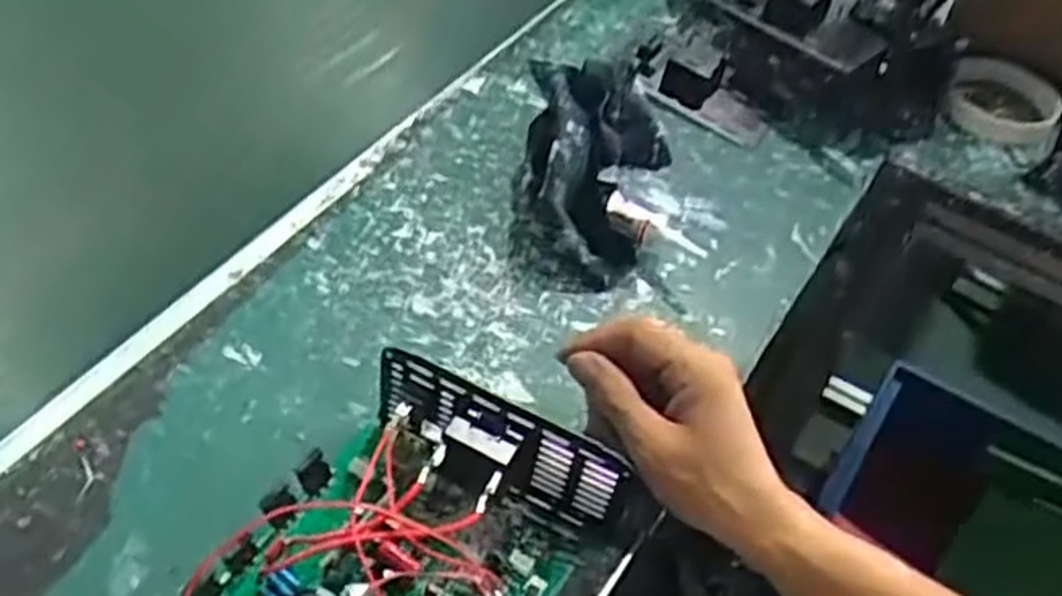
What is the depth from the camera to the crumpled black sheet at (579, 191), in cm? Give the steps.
Opposite edges: (609, 59), (574, 290)
Real size across the line of sight ≈ 14.8 cm
Size in the image = sqrt((609 - 574)^2 + (290 - 59)^2) = 234 px
Focal length ≈ 920 px
Depth = focal length * real size / size in the image = 920 * 14.8 / 234 = 58.2 cm
